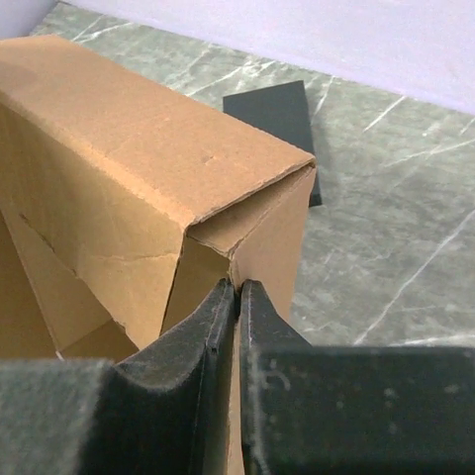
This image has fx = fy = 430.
is the box at (142,203) more right than the gripper fingers
Reply YES or NO.
NO
what depth is the box at (142,203) at
[cm] Reply in plain English.
About 13.9cm from the camera.
